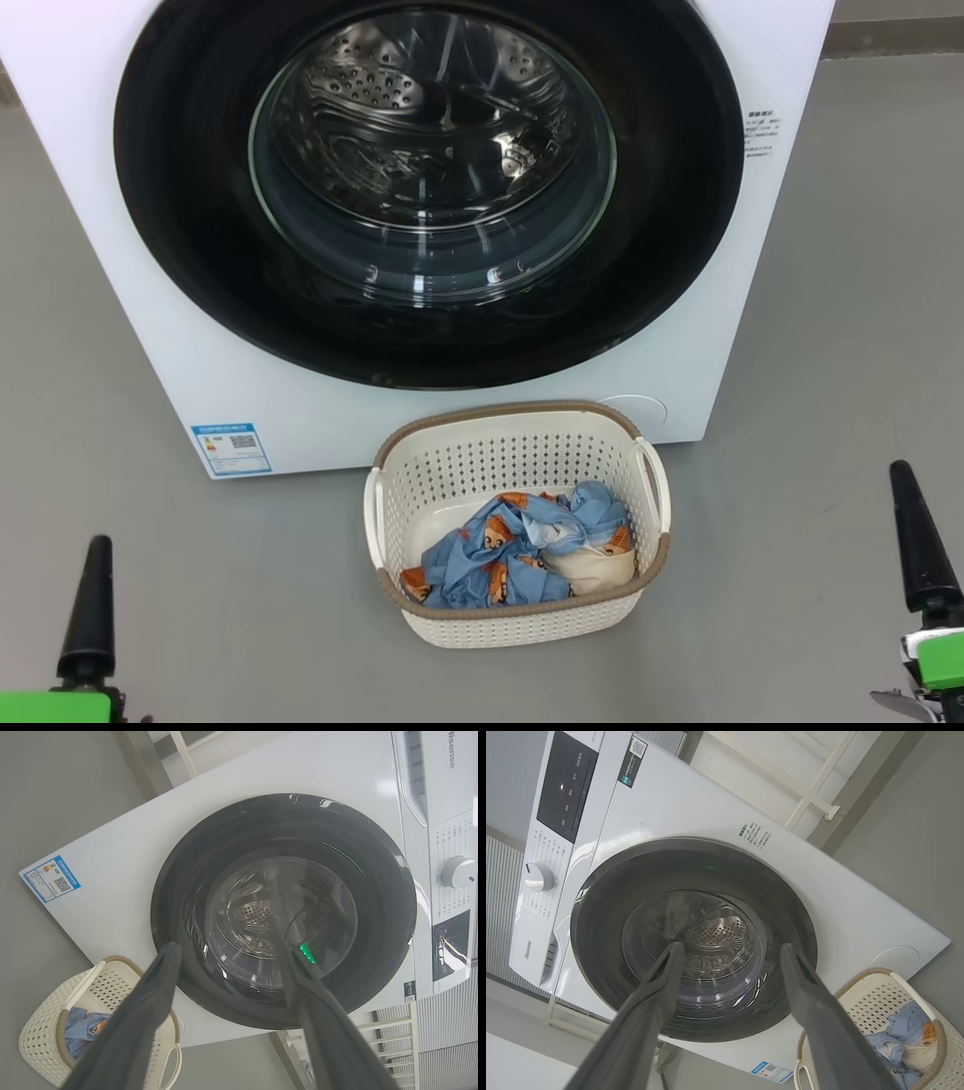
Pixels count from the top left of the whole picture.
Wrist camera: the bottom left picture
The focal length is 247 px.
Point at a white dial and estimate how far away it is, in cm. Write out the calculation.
Location: (459, 872)
Endpoints: (454, 889), (462, 856)
Apparent span = sqrt((462 - 454)^2 + (889 - 856)^2) = 34 px
True span ≈ 5.5 cm
Distance from the camera = focal length * true span / apparent span = 247 * 5.5 / 34 = 40.0 cm
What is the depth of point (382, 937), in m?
0.444
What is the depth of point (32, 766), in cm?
58.2
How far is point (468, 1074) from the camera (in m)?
1.730
